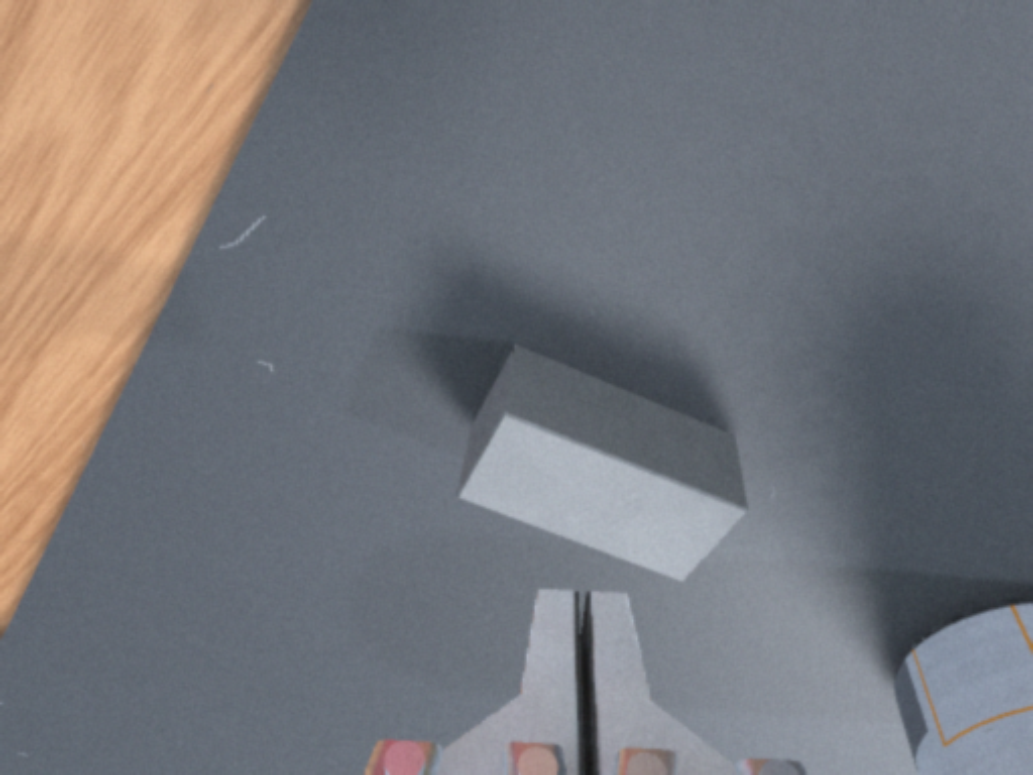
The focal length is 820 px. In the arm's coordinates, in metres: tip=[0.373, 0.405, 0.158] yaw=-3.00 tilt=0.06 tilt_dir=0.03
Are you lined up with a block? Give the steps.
Block: pixel (602, 467)
Spot straight below the gripper: (590, 354)
Offset right in the picture: about 0.005 m
Offset up in the picture: about -0.010 m
Picture right, in the arm's axes = (cos(yaw), sin(yaw)) = (cos(-3.00), sin(-3.00)) = (-0.990, -0.141)
Picture up, in the arm's axes = (-sin(yaw), cos(yaw)) = (0.141, -0.990)
Move = offset right * picture right + offset up * picture up = 0.005 * (-0.990, -0.141) + (-0.010) * (0.141, -0.990) = (-0.006, 0.009) m
Target = tip + move = (0.373, 0.405) + (-0.006, 0.009) = (0.367, 0.414) m
Length of the move = sqrt((-0.006)^2 + 0.009^2) = 0.011 m
Lined up (within 0.02 m)? 0.011 < 0.02, so yes
